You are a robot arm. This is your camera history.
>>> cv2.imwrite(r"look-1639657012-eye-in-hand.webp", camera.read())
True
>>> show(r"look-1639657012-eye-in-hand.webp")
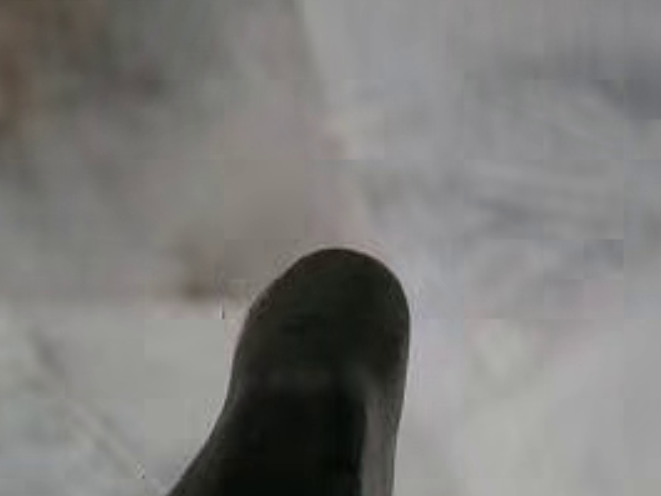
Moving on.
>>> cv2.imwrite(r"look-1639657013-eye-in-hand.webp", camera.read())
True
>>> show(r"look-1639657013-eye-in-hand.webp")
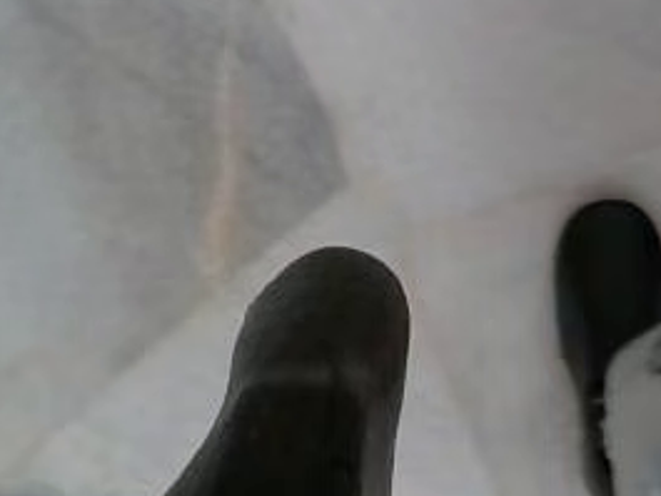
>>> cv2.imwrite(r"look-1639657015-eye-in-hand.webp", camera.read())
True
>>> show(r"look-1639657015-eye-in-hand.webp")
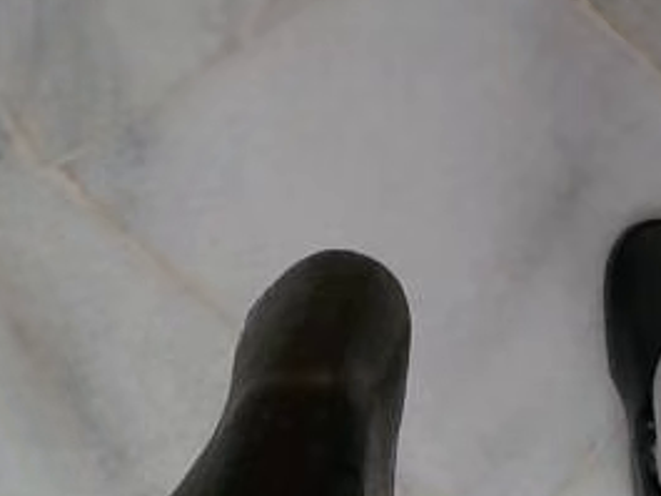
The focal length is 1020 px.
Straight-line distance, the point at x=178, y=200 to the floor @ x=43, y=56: 12.6 centimeters.
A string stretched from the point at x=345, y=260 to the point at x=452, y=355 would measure 53.9 centimeters.
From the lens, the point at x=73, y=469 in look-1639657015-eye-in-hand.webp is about 69.2 centimeters away.
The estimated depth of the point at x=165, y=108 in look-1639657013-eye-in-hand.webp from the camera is 67.2 centimeters.
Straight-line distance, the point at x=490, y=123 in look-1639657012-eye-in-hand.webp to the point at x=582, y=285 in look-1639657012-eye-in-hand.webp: 11.6 centimeters.
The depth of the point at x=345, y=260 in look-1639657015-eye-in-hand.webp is 10.3 centimeters.
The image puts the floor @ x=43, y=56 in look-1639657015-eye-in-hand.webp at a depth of 67.9 centimeters.
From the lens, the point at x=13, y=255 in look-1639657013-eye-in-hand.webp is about 69.8 centimeters away.
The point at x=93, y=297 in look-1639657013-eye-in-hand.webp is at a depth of 68.8 centimeters.
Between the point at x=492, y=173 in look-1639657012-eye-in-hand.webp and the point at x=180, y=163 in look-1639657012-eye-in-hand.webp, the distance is 20.7 centimeters.
